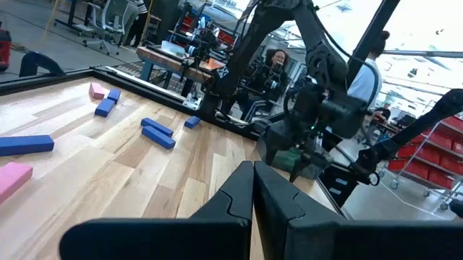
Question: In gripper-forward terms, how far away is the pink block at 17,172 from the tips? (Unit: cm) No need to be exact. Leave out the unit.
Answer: 14

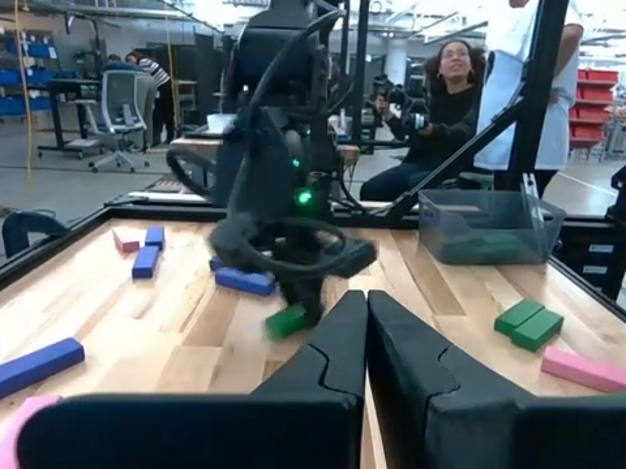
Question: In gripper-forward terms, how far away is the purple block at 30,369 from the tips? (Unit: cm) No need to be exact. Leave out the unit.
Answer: 19

